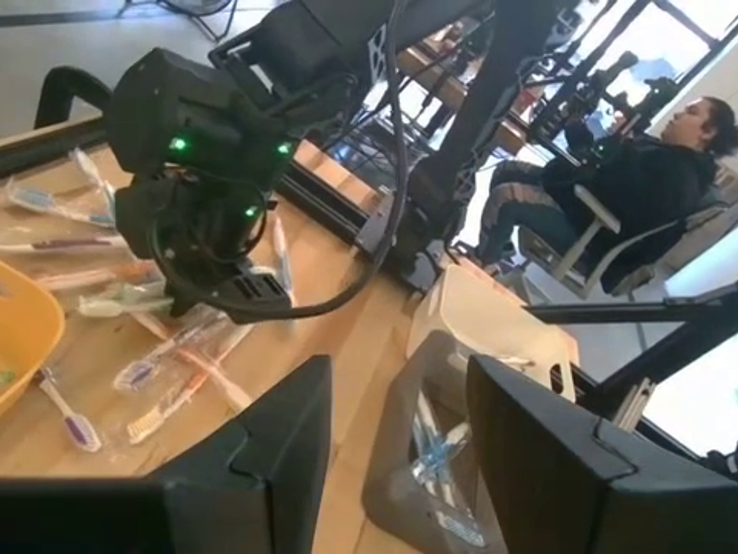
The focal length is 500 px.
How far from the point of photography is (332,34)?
0.32m

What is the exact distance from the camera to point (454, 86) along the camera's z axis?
1.74m

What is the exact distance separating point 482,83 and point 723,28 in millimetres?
4635

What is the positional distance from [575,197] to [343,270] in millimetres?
1790

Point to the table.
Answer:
[329, 370]

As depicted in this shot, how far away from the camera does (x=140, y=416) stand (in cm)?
37.7

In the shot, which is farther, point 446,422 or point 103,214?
point 446,422

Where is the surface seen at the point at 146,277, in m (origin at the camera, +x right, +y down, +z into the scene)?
(-0.210, 0.001, 0.467)

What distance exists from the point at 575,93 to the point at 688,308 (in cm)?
173.8

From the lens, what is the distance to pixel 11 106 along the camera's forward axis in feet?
5.69

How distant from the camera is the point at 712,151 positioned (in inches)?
76.37

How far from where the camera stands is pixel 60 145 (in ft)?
1.69

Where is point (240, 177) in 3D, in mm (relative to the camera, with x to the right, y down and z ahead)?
(-90, -69, 346)

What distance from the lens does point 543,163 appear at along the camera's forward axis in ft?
7.36

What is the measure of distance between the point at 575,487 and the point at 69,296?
17.57 inches

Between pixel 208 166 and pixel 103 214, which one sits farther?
pixel 103 214

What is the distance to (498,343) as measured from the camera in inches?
26.76

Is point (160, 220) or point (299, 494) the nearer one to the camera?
point (299, 494)
